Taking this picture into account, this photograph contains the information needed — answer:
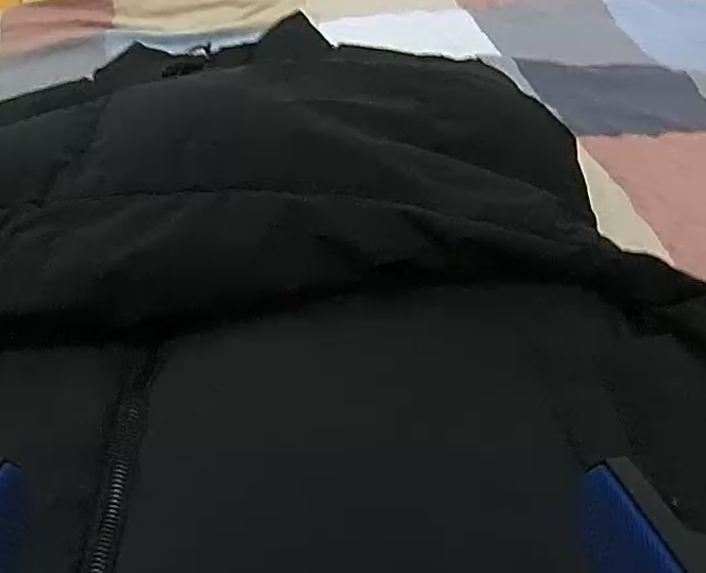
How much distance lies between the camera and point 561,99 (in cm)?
55.4

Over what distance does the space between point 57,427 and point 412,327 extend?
0.501 ft

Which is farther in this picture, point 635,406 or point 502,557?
point 635,406

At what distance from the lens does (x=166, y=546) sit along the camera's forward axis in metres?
0.192

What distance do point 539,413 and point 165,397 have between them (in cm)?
14.7

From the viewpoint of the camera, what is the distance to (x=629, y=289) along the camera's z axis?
305 mm

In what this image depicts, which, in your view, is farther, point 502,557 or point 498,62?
point 498,62

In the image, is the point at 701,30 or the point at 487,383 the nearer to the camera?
the point at 487,383

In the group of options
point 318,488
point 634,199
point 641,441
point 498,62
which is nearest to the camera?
point 318,488

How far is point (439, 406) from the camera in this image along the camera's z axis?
0.243 m

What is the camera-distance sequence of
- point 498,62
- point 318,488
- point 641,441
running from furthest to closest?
point 498,62 → point 641,441 → point 318,488

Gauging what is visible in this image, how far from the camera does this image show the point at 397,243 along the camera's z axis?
0.948ft

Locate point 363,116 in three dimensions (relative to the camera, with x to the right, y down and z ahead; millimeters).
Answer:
(6, -88, 332)

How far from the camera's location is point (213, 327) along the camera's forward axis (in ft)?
0.930

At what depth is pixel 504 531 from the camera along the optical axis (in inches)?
7.82

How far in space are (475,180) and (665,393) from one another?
13.8 centimetres

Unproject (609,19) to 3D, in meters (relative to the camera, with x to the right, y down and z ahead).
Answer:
(0.308, -0.310, 0.682)

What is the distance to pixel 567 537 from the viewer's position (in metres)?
0.197

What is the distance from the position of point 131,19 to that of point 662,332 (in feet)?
2.362

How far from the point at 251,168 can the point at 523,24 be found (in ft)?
1.702

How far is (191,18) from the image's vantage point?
2.431 feet

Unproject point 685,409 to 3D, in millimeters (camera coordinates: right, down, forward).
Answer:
(140, 52, 246)

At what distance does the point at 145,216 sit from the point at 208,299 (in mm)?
47
